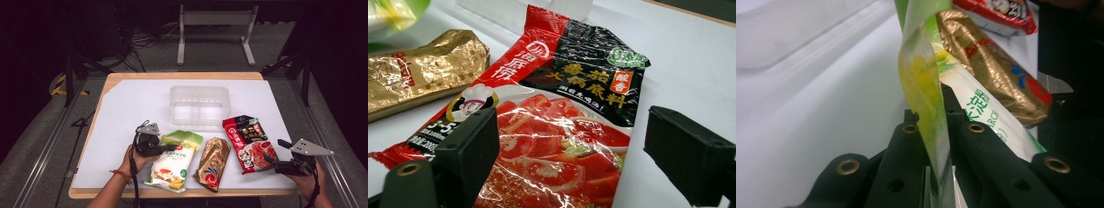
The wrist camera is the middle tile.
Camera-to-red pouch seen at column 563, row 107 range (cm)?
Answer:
14.9
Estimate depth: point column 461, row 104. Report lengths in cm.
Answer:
15.2
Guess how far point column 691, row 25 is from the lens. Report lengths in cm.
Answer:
33.1
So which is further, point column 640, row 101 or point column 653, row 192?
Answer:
point column 640, row 101
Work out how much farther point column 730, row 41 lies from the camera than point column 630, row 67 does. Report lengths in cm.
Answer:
10.1
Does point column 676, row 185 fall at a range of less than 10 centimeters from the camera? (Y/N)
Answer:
Y
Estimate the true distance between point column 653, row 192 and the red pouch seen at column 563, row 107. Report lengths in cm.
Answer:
9.2
